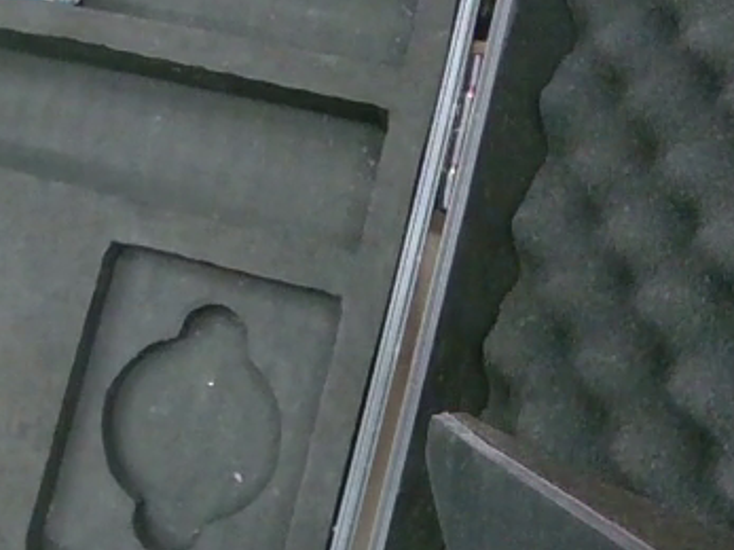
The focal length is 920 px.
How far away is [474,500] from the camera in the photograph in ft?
0.429

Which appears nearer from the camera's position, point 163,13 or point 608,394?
point 608,394

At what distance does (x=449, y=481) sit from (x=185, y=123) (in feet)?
0.534

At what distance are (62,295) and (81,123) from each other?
58 mm

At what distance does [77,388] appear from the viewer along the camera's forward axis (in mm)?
250

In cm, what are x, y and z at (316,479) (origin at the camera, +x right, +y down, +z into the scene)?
(-1.4, 5.2, 24.1)

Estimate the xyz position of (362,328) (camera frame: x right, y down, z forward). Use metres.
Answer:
(-0.002, 0.014, 0.244)

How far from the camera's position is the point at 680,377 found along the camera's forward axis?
0.211m

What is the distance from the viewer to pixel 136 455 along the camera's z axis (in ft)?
0.855

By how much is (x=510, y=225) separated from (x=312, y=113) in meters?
0.066

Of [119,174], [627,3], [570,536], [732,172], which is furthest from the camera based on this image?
[119,174]

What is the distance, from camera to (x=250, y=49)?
0.826ft

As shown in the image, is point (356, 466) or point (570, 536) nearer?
point (570, 536)

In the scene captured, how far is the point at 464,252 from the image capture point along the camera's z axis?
0.241 m

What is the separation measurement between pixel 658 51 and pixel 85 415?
0.576 ft

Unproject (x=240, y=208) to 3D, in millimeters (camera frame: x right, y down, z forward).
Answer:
(-38, -20, 268)

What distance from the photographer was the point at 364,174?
266mm

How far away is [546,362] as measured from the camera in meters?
0.234

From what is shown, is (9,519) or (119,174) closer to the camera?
(9,519)

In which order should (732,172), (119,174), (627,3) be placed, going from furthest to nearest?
(119,174) → (627,3) → (732,172)

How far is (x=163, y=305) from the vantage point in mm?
256

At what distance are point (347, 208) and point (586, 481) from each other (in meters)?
0.160

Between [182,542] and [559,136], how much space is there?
149 millimetres
